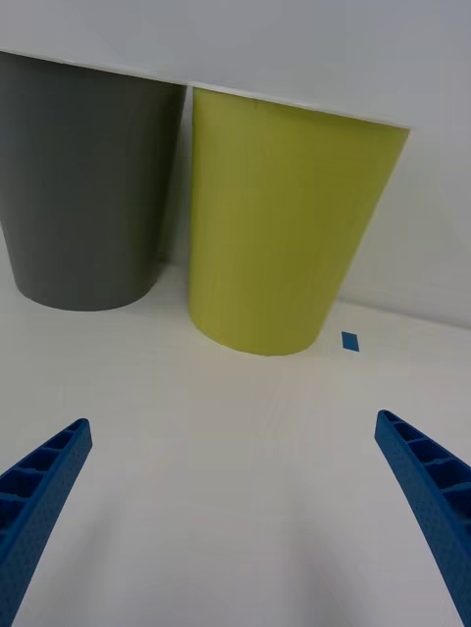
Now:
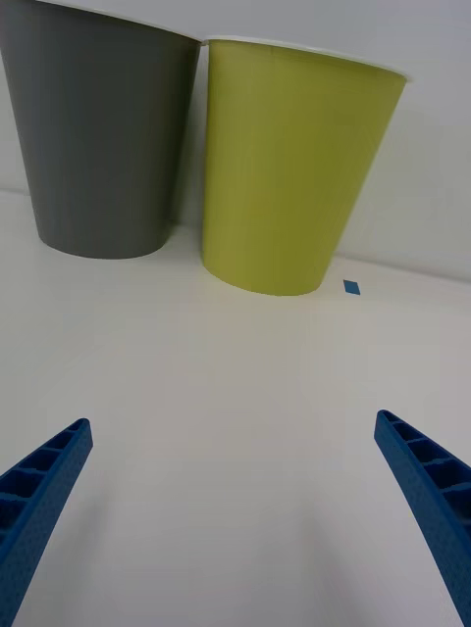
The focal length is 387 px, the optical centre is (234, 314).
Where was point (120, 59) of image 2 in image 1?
[94, 110]
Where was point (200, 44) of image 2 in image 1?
[186, 87]
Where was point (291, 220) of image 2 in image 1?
[281, 279]
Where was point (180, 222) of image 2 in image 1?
[169, 261]
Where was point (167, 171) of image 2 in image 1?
[151, 219]
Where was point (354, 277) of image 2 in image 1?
[354, 329]
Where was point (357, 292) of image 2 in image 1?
[356, 348]
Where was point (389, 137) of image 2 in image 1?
[392, 180]
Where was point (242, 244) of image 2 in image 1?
[229, 301]
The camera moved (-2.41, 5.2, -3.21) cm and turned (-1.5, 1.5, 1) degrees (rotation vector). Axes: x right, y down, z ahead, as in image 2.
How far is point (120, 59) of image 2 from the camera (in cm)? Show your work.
In image 1: (94, 110)
Lens distortion: small
Corrected for the turn = (94, 110) rotated by (1.5, -1.5, -1) degrees = (77, 97)
Shift in x = 77 - 120 = -43 px
Pixels from centre = 77 - 234 = -157 px
Depth = (focal length · move right - pixels from centre · move ahead) / shift = (387 · (-2.41) - (-157) · (-3.21)) / (-43) = (-932.67 - 503.97) / (-43) = -1436.64 / (-43) = 33.4 cm
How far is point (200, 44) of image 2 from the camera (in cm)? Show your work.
In image 1: (186, 87)
Lens distortion: small
Corrected for the turn = (186, 87) rotated by (1.5, -1.5, -1) degrees = (171, 73)
Shift in x = 171 - 200 = -29 px
Pixels from centre = 171 - 234 = -63 px
Depth = (focal length · move right - pixels from centre · move ahead) / shift = (387 · (-2.41) - (-63) · (-3.21)) / (-29) = (-932.67 - 202.23) / (-29) = -1134.9 / (-29) = 39.1 cm
